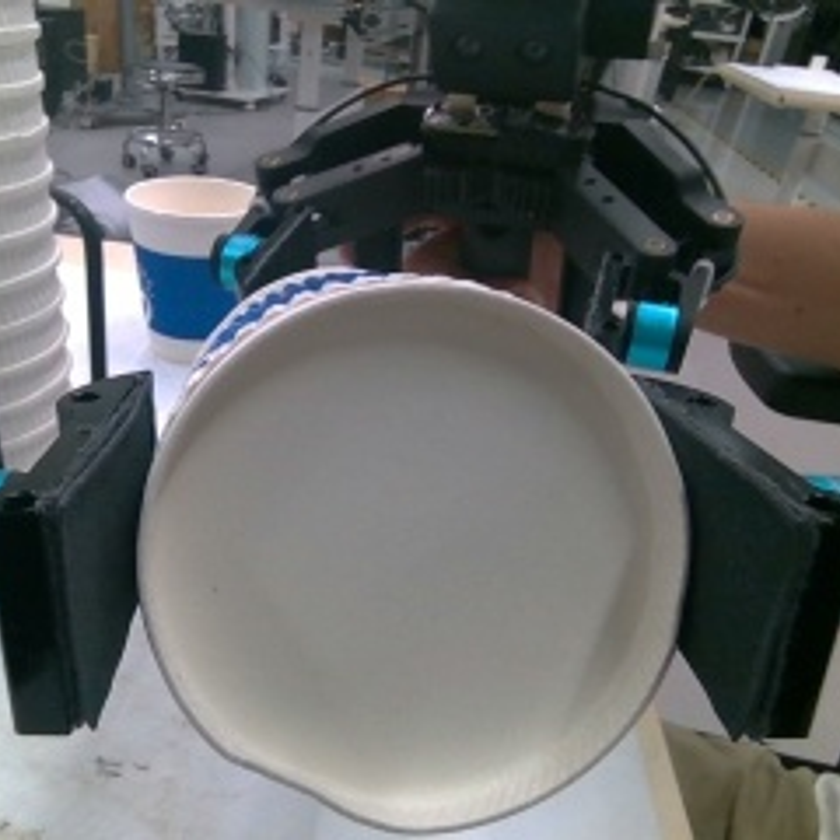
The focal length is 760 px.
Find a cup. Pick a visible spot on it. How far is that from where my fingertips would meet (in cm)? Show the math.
Where the fingertips would meet: at (379, 469), depth ≈ 11.4 cm
Cup: at (176, 278), depth ≈ 41.3 cm
Forward = object depth - fingertip depth = 41.3 - 11.4 = 29.9 cm
Right of the fingertips ≈ -8.5 cm
Down from the fingertips ≈ -8.4 cm
Distance = √(forward² + right² + down²) = √(29.9² + (-8.5)² + (-8.4)²) = 32.2 cm
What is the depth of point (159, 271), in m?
0.414
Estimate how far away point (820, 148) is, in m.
3.370
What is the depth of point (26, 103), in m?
0.229
